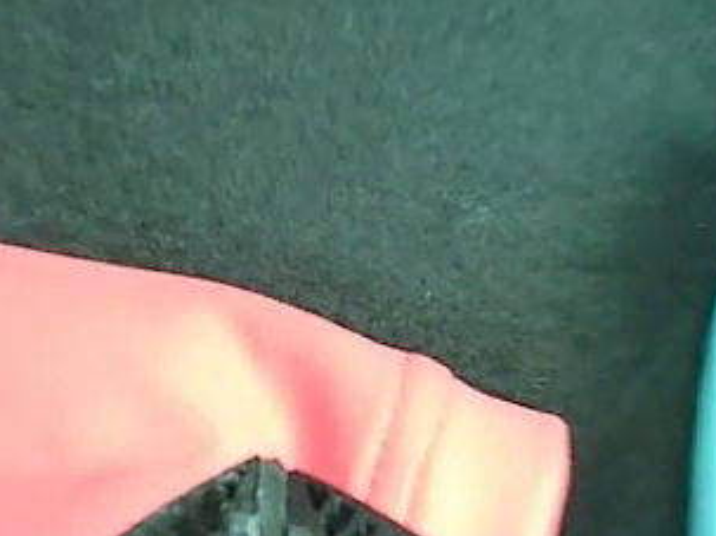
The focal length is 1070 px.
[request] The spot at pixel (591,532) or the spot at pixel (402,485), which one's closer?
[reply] spot at pixel (402,485)
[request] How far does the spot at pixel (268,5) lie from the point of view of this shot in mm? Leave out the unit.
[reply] 171
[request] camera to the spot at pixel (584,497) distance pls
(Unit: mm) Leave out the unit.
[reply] 180
